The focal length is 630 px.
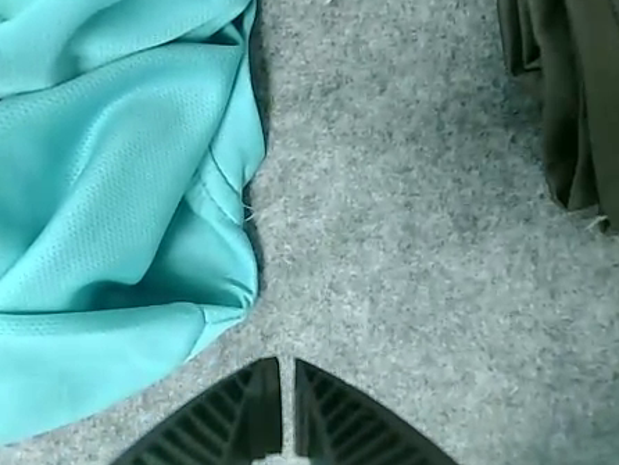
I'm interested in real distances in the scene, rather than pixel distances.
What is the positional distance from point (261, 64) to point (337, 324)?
0.077 meters

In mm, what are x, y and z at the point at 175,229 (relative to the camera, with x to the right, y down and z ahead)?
(-37, -1, 174)

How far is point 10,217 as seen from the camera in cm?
14.9

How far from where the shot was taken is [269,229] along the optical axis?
184mm

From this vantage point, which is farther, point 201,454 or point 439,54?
point 439,54

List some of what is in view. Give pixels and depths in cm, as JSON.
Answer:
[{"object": "teal shirt", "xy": [57, 211], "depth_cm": 15.4}]

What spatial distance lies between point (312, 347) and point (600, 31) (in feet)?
0.371

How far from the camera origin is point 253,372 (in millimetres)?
129

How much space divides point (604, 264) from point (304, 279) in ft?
0.280

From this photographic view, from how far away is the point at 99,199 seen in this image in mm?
154

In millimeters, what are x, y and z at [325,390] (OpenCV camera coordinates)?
(3, 31, 121)

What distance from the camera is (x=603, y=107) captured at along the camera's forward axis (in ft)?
0.538

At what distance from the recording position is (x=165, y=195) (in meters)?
0.163

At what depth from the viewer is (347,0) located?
0.574 feet

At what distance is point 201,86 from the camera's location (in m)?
0.161

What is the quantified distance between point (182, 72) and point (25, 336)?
0.075 meters

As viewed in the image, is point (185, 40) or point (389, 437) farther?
point (185, 40)
